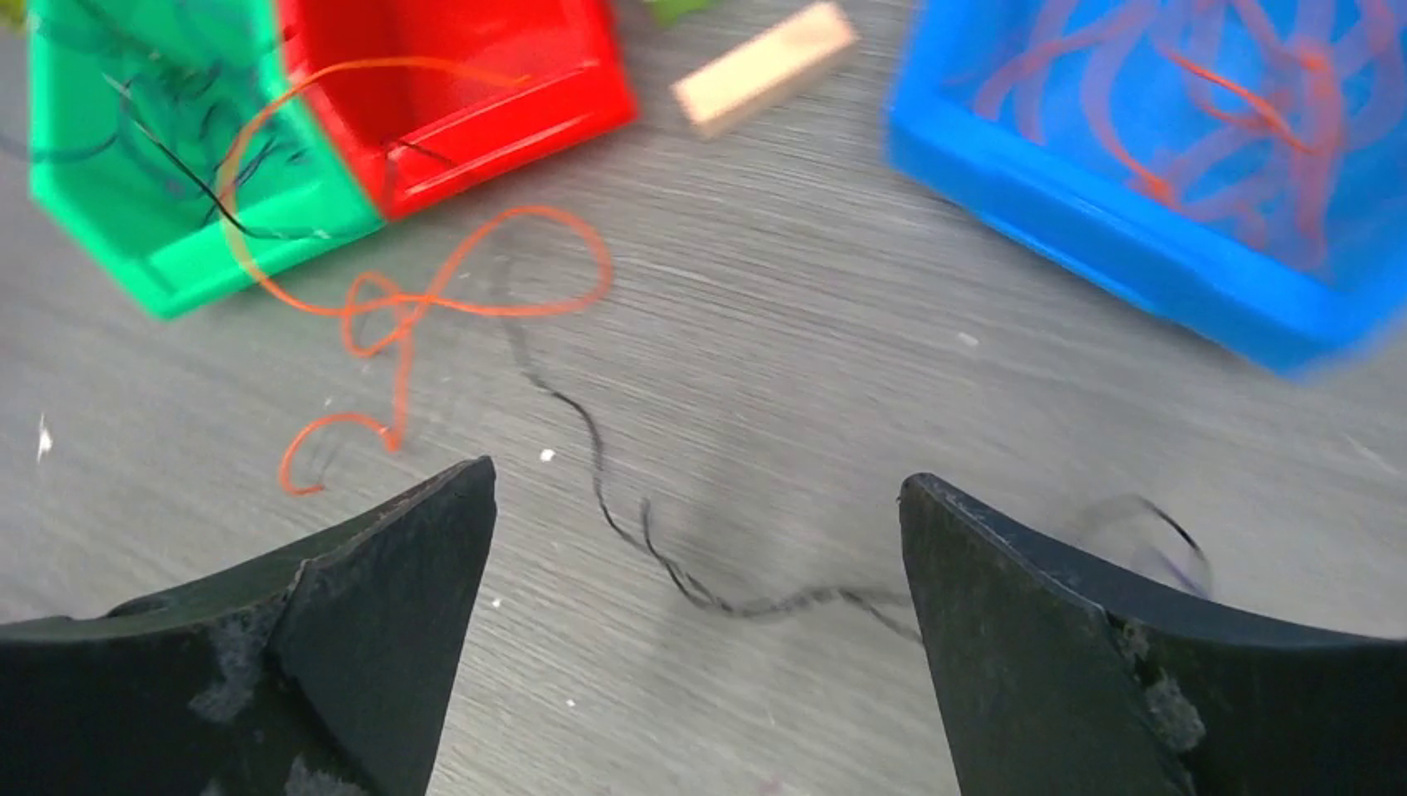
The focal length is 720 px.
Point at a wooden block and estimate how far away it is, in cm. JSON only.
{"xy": [798, 50], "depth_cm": 30.2}
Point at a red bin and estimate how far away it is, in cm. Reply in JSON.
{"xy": [432, 128], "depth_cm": 29.5}
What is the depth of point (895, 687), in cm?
24.9
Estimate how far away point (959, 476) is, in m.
0.26
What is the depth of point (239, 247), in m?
0.31
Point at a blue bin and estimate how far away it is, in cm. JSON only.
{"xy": [1047, 191], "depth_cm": 22.4}
